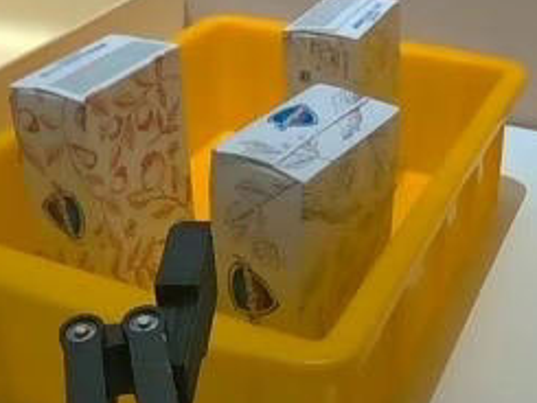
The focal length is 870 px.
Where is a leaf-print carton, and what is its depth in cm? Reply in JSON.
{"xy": [99, 117], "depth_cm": 30.6}
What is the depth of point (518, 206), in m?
0.434
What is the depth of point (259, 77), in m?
0.475
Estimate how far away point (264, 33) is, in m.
0.466
